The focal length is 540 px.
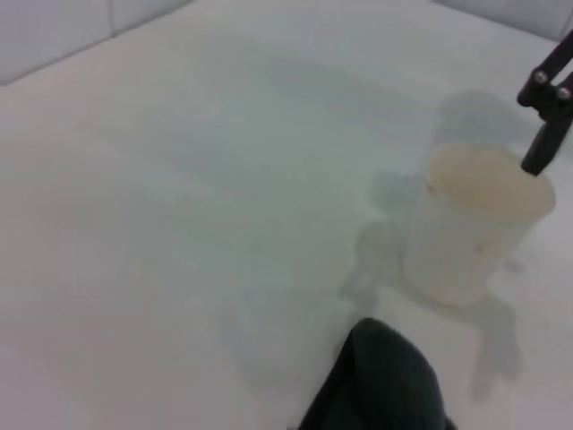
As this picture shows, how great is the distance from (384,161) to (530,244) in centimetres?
12.7

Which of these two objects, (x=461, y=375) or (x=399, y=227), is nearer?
(x=461, y=375)

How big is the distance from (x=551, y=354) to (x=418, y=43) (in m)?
0.43

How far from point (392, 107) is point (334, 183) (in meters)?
0.15

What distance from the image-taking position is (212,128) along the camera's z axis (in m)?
0.45

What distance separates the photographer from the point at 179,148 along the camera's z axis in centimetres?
42.1

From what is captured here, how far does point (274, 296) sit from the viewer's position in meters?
0.33

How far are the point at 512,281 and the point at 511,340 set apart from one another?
5.2 centimetres

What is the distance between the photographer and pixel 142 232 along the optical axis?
0.35 meters

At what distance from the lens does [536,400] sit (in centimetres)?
30.0

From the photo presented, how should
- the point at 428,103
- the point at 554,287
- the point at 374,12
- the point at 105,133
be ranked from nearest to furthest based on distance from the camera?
the point at 554,287
the point at 105,133
the point at 428,103
the point at 374,12

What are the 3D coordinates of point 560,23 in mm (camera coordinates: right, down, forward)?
(358, -248, 704)

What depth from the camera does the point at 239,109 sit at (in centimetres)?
47.7

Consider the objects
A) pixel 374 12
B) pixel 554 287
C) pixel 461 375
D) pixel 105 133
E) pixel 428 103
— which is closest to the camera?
pixel 461 375

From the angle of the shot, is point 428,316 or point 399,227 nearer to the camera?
point 428,316

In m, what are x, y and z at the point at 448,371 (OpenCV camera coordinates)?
(0.093, 0.086, 0.305)

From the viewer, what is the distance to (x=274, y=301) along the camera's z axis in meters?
0.32

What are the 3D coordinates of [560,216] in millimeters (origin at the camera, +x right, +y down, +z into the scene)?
(219, -1, 431)

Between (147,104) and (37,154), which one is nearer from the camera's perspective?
(37,154)

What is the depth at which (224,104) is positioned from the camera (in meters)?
0.48

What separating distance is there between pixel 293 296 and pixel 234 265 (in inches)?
1.67

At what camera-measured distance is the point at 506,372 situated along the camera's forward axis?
1.021ft

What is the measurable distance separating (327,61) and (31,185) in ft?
1.09
